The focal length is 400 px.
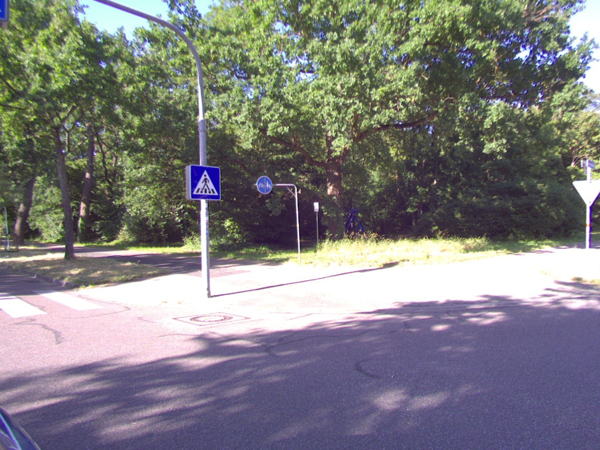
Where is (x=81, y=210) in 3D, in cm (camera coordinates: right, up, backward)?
(-1913, 127, -3637)

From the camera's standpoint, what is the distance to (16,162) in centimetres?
2836

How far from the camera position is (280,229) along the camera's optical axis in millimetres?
23538

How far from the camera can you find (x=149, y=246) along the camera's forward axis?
2884 cm

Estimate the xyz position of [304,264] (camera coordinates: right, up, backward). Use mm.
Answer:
(186, -1370, -14403)

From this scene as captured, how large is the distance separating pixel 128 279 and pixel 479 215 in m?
22.2

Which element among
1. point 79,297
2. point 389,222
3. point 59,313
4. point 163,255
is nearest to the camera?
point 59,313

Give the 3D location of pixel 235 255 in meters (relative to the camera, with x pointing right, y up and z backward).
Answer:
(-2.96, -1.39, -18.67)

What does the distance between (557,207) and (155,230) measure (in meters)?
27.4

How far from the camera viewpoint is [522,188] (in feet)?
87.7

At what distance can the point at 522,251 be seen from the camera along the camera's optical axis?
1795cm

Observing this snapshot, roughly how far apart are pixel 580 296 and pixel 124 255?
69.7 feet

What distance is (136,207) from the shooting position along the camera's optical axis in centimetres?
2670

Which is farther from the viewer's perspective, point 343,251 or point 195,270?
point 343,251

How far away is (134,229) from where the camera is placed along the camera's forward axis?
94.1 feet

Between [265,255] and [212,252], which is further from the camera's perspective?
[212,252]

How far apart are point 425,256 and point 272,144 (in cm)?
1193

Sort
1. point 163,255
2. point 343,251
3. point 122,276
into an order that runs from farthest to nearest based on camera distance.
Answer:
point 163,255
point 343,251
point 122,276

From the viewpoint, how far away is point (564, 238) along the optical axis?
2595 centimetres

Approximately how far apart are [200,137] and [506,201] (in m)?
20.0

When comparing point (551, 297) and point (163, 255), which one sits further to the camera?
point (163, 255)

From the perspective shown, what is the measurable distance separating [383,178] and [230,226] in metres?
23.0

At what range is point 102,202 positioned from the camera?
36690 mm
